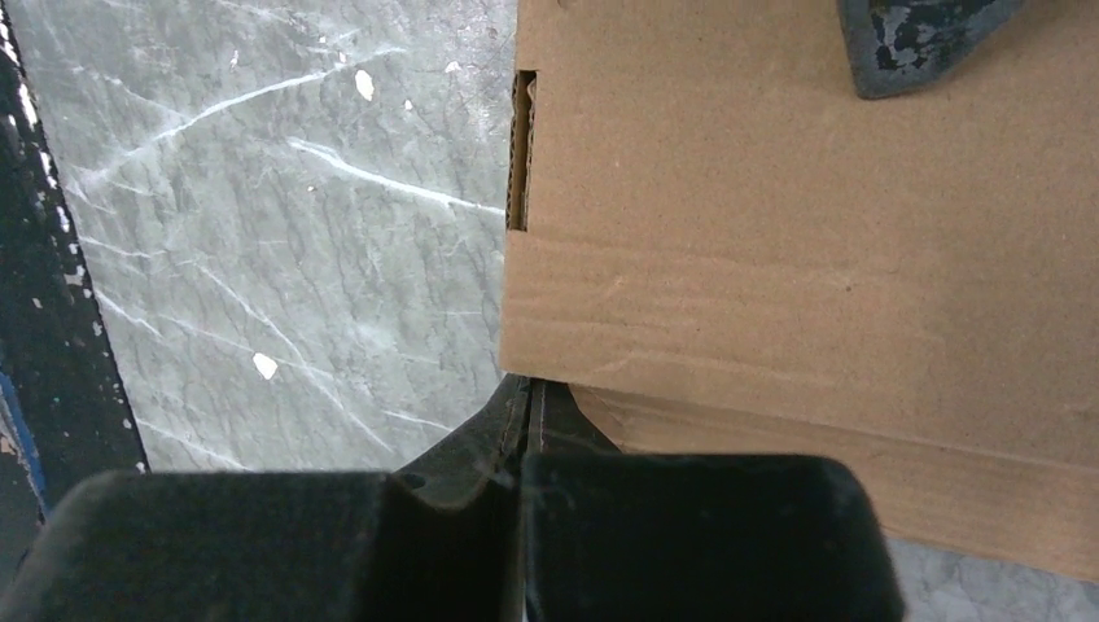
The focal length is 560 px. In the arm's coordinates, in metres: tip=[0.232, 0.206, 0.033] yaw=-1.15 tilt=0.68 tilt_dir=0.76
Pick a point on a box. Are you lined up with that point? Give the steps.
Box: at (802, 266)
Going straight down, the gripper lands at: (561, 351)
Offset right in the picture: about 0.057 m
Offset up in the picture: about 0.038 m
Picture right, in the arm's axes = (cos(yaw), sin(yaw)) = (cos(-1.15), sin(-1.15)) = (0.408, -0.913)
Picture up, in the arm's axes = (-sin(yaw), cos(yaw)) = (0.913, 0.408)
Move = offset right * picture right + offset up * picture up = 0.057 * (0.408, -0.913) + 0.038 * (0.913, 0.408) = (0.058, -0.037) m
New position = tip + move = (0.232, 0.206) + (0.058, -0.037) = (0.290, 0.169) m
Distance to move = sqrt(0.058^2 + (-0.037)^2) = 0.069 m
Lined up (within 0.02 m)? 0.069 >= 0.02, so no
